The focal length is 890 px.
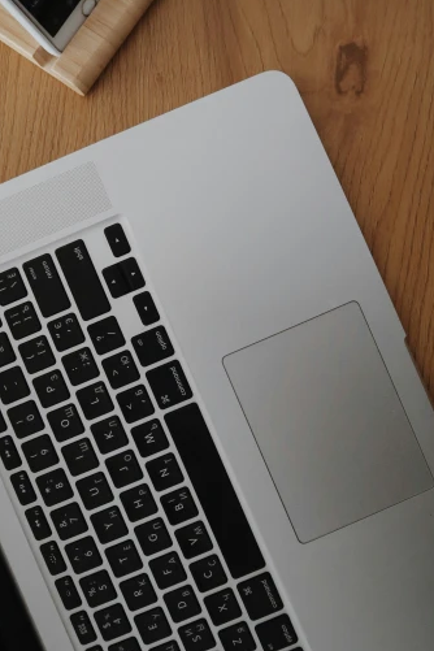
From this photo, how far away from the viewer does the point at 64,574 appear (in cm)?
66

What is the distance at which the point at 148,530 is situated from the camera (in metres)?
0.66

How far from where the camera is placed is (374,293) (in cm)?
66

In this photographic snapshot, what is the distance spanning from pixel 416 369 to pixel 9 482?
12.2 inches

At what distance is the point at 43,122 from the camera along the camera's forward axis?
0.69 metres

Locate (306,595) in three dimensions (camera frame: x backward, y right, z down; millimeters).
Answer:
(-655, 63, 193)

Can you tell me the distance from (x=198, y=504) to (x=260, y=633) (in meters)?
0.10

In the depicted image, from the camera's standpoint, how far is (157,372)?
2.15 feet

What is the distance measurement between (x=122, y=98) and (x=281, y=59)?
0.42 ft

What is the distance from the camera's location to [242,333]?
2.15 feet

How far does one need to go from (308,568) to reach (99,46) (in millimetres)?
416

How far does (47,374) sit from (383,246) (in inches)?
10.7

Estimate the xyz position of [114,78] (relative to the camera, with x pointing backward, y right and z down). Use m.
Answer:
(-0.68, -0.08, -0.19)

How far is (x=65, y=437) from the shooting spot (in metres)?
0.66

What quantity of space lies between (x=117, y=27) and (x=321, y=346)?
0.94 feet

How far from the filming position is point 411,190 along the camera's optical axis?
68 cm

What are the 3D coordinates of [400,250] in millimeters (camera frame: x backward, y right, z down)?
(-677, 139, -57)

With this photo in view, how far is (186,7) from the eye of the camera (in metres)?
0.68
